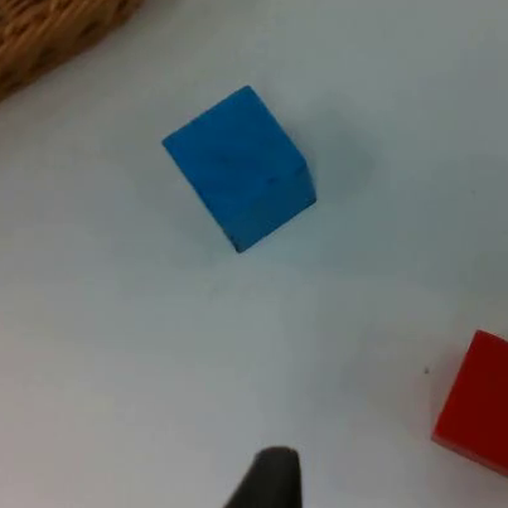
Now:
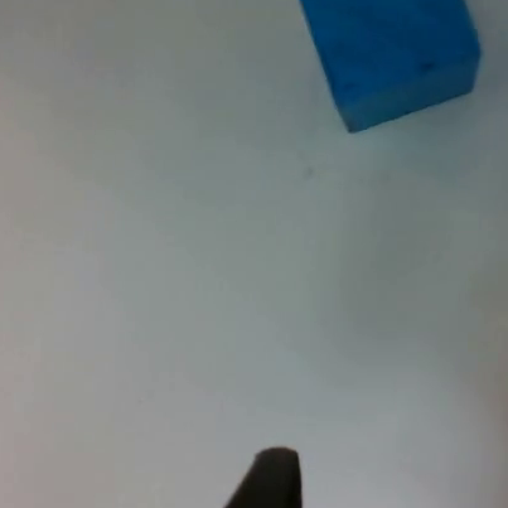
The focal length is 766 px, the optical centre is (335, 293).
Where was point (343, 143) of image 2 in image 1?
[237, 262]
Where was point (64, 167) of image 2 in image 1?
[29, 337]
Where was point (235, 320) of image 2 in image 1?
[186, 412]
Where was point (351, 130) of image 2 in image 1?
[239, 250]
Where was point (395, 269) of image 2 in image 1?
[298, 337]
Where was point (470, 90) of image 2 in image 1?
[315, 199]
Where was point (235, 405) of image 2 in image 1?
[201, 479]
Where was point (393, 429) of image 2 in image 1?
[330, 458]
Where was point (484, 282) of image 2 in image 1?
[366, 328]
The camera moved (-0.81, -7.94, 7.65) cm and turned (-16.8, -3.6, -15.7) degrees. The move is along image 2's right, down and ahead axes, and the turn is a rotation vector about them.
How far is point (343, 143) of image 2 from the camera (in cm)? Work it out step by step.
Same point in image 1: (237, 262)
Lens distortion: small
Corrected for the turn = (237, 262) rotated by (16.8, 3.6, 15.7) degrees = (325, 10)
Parallax in y = 10 - 143 = -133 px
Pixels from centre = 10 - 293 = -283 px
Depth = (focal length * move down - pixels from centre * move ahead) / parallax = (766 * (-7.94) - (-283) * 7.65) / (-133) = (-6082.04 - (-2164.95)) / (-133) = -3917.09 / (-133) = 29.5 cm
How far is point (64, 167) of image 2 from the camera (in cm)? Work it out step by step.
Same point in image 1: (29, 337)
Lens distortion: small
Corrected for the turn = (29, 337) rotated by (16.8, 3.6, 15.7) degrees = (102, 32)
Parallax in y = 32 - 167 = -135 px
Pixels from centre = 32 - 293 = -261 px
Depth = (focal length * move down - pixels from centre * move ahead) / parallax = (766 * (-7.94) - (-261) * 7.65) / (-135) = (-6082.04 - (-1996.65)) / (-135) = -4085.39 / (-135) = 30.3 cm
